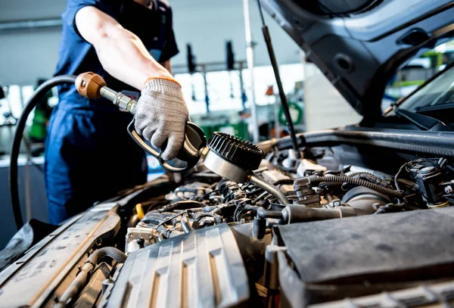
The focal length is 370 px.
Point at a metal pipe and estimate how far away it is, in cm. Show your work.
Pixel: (269, 188)
Endpoints: (250, 175), (288, 202)
Size in pixels = √((288 − 250)² + (202 − 175)²) = 47 px
Actual size ≈ 7.6 cm
Depth = focal length × actual size ÷ size in pixels = 370 × 7.6 ÷ 47 = 59.8 cm
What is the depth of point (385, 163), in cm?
78.4
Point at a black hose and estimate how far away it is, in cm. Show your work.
Pixel: (20, 135)
Endpoints: (17, 226), (48, 79)
Size in pixels = √((48 − 17)² + (226 − 79)²) = 150 px
Actual size ≈ 37.0 cm
Depth = focal length × actual size ÷ size in pixels = 370 × 37.0 ÷ 150 = 91.3 cm
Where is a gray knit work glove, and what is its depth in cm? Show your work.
Pixel: (162, 116)
Endpoints: (157, 78), (168, 160)
Size in pixels = √((168 − 157)² + (160 − 78)²) = 83 px
Actual size ≈ 14.2 cm
Depth = focal length × actual size ÷ size in pixels = 370 × 14.2 ÷ 83 = 63.3 cm
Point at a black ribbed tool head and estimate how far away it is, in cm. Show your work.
Pixel: (236, 150)
Endpoints: (209, 138), (260, 161)
Size in pixels = √((260 − 209)² + (161 − 138)²) = 56 px
Actual size ≈ 8.9 cm
Depth = focal length × actual size ÷ size in pixels = 370 × 8.9 ÷ 56 = 58.8 cm
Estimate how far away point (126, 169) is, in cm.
110.8
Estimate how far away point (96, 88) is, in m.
0.706
